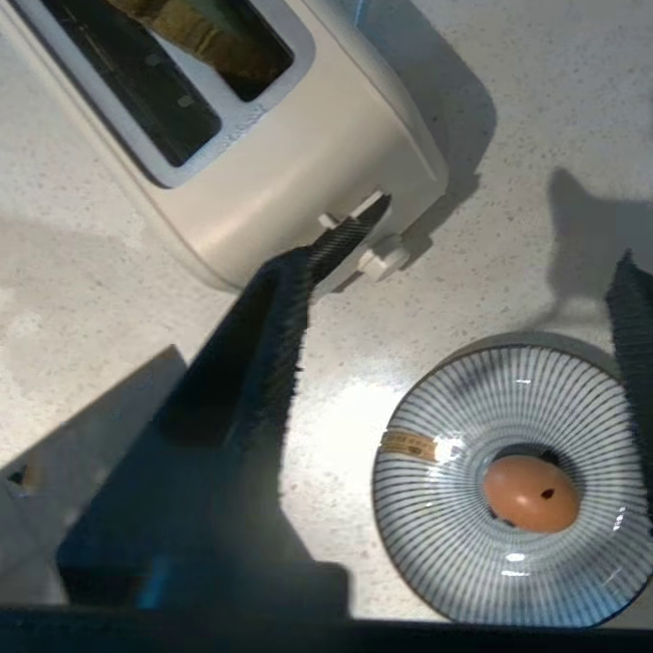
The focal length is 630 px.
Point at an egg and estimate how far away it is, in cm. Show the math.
Location: (530, 492)
Edges: (483, 484), (578, 503)
Apparent span = sqrt((578 - 483)^2 + (503 - 484)^2) = 97 px
True span: about 5.2 cm
Depth = focal length * true span / apparent span = 630 * 5.2 / 97 = 33.8 cm
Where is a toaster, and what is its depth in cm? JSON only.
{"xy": [251, 161], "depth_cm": 26.7}
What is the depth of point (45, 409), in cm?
43.7
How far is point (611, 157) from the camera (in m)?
0.37
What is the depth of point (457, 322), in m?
0.38
